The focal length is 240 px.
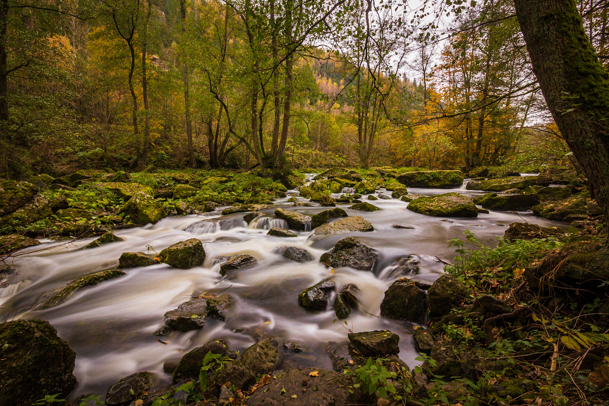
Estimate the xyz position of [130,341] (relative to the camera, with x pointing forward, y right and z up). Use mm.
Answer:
(3611, -2628, -2091)

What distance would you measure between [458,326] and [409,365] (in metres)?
0.80

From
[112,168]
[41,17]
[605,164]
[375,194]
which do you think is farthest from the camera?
[112,168]

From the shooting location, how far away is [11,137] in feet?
28.1

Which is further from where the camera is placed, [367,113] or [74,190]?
[74,190]

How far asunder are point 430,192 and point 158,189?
15407 millimetres

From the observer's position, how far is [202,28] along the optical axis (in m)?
16.0

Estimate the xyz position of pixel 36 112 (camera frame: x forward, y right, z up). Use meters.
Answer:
(8.76, -9.82, 3.32)

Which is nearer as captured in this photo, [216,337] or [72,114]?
[216,337]

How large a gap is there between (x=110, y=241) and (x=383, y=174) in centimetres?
1890

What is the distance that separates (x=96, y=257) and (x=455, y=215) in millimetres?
10972

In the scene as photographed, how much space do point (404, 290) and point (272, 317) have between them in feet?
7.37

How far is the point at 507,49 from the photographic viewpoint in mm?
4746

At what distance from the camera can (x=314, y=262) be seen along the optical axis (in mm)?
5855

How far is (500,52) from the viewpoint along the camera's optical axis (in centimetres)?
510

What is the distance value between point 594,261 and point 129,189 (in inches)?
490

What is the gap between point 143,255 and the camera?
18.4 feet

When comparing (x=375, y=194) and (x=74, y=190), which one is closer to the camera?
(x=74, y=190)

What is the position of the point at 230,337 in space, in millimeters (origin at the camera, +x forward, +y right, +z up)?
(3598, -1116, -2020)

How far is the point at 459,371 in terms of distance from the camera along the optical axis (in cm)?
225

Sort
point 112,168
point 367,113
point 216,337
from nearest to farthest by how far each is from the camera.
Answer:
point 216,337
point 367,113
point 112,168

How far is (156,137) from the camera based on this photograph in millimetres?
19766

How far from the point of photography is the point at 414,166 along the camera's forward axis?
2739cm
